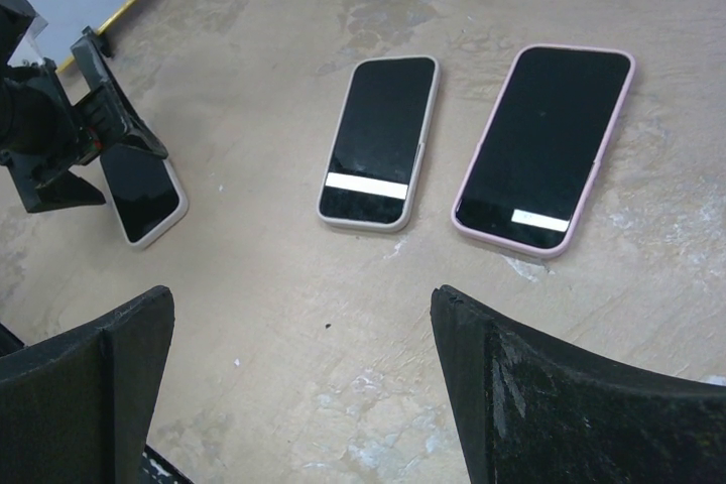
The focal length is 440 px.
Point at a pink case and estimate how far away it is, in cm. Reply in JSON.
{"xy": [545, 146], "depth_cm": 28.8}
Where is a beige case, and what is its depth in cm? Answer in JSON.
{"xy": [378, 141], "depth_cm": 34.6}
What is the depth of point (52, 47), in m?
0.568
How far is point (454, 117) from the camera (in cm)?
33.6
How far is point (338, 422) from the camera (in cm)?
30.5
